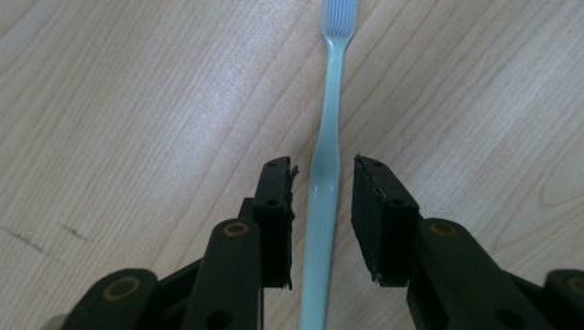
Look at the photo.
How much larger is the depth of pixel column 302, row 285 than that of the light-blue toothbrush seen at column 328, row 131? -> Depth difference is 2.8cm.
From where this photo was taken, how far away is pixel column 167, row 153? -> It's 13.2cm away.
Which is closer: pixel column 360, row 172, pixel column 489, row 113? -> Pixel column 360, row 172 is nearer the lens.
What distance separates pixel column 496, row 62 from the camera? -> 11.3cm from the camera.
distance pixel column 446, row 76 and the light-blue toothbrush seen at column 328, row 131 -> 5.0cm
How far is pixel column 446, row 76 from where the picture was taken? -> It's 11.6cm away.
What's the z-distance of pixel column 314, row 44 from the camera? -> The camera is 11.5cm from pixel column 314, row 44.
